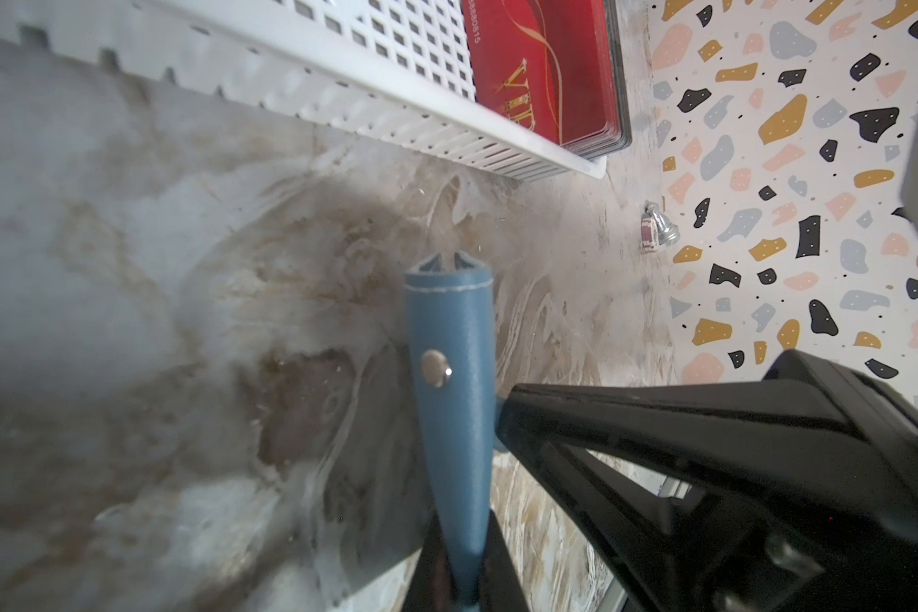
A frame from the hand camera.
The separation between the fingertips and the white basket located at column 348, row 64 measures 4.2in.
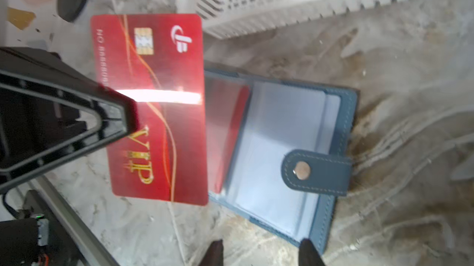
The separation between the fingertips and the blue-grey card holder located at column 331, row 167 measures 2.7in.
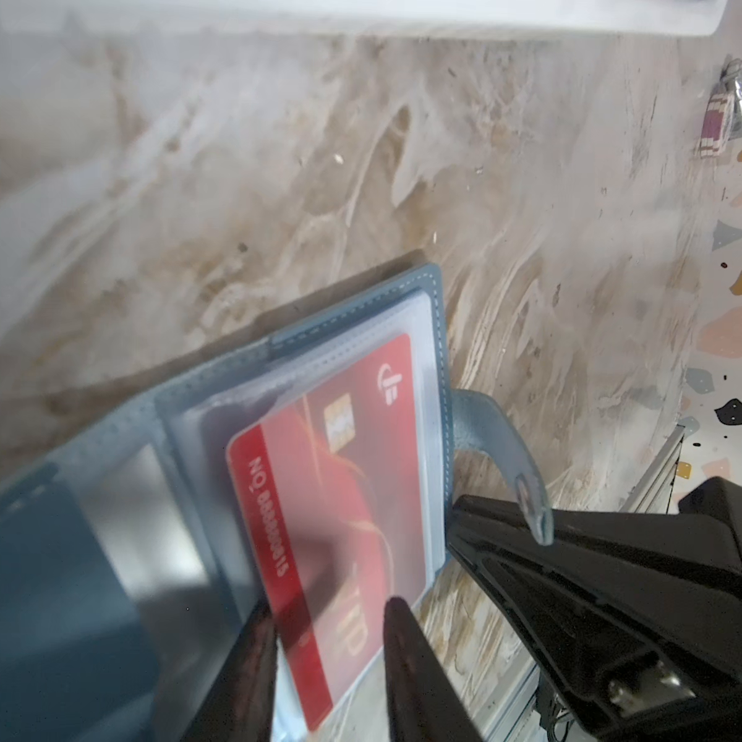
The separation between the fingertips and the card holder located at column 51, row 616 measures 2.2in.
